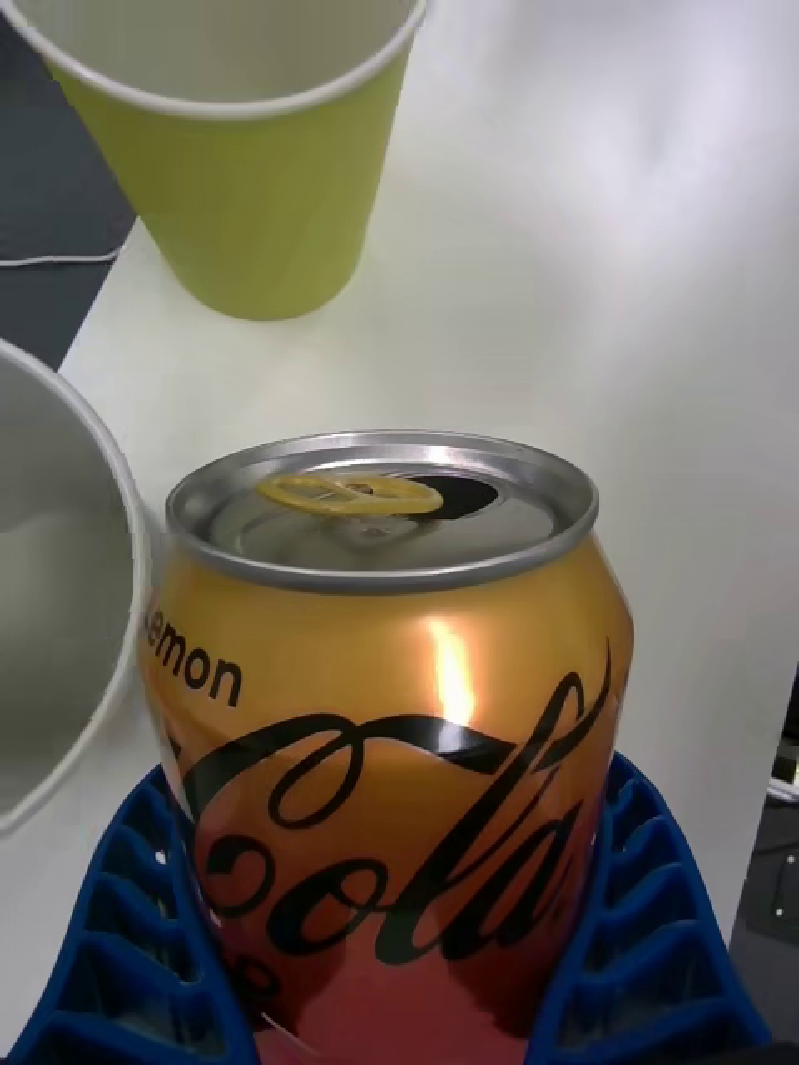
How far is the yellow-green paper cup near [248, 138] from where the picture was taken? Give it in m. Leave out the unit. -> 0.287
